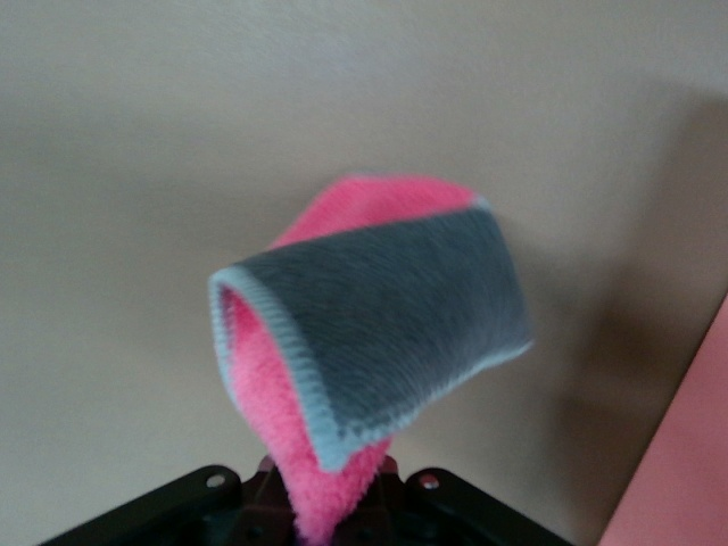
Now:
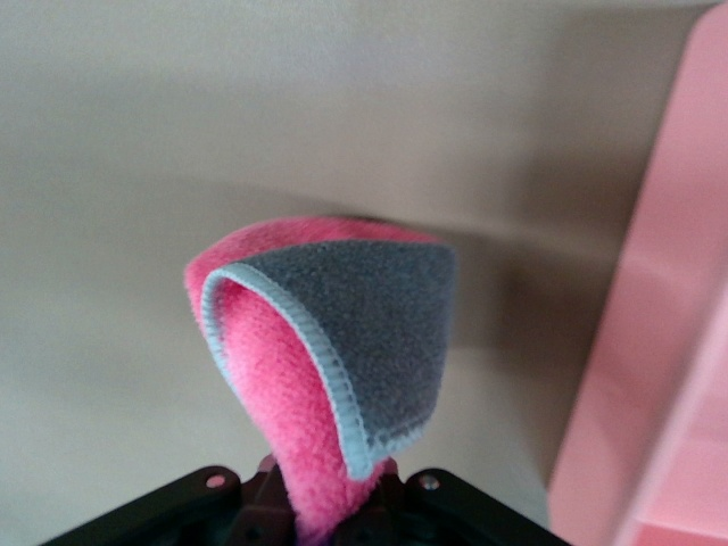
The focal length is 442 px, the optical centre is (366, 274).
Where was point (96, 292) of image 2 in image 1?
[138, 285]
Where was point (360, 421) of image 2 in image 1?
moved
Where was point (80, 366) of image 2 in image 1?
[89, 365]
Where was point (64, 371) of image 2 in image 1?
[67, 368]
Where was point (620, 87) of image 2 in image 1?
out of view
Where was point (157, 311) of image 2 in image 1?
[205, 316]
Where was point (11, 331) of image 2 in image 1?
[19, 314]
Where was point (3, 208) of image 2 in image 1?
[62, 178]
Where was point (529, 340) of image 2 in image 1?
[599, 402]
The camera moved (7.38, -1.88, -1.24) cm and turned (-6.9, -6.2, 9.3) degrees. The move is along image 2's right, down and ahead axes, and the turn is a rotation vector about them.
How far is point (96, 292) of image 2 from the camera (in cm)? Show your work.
Match in image 1: (138, 285)
Lens distortion: small
Without the rotation = (138, 285) rotated by (6.9, 6.2, -9.3) degrees = (196, 264)
Parallax in x = 196 − 96 = 100 px
Pixels from centre = 196 − 366 = -170 px
Depth = (focal length × move right − pixels from centre × move ahead) / parallax = (442 × 7.38 − (-170) × (-1.24)) / 100 = (3261.96 − 210.8) / 100 = 3051.16 / 100 = 30.5 cm
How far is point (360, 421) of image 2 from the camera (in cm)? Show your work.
Match in image 1: it moved, so can't triangulate
Depth ≈ 10.9 cm
